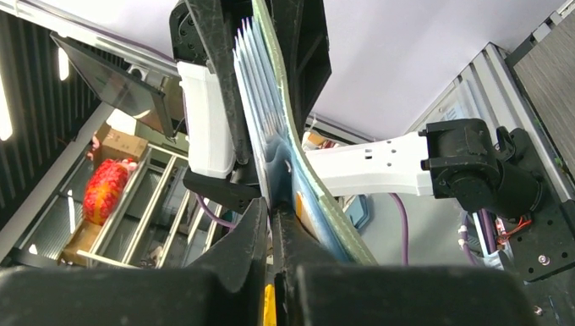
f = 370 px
[INFO] the cover located at [277, 81] distance from lens: 13cm.
[INFO] the spot at [83, 147] depth value: 421cm.
[INFO] farther of the spot at [253, 98] and the spot at [164, 240]: The spot at [164, 240].
[INFO] sensor-to-spot at [305, 49] distance: 20cm.
[INFO] the spot at [83, 147] ↔ the cover located at [277, 81] distance: 473cm.
[INFO] real distance the spot at [253, 98] to the spot at [65, 264]: 409cm.
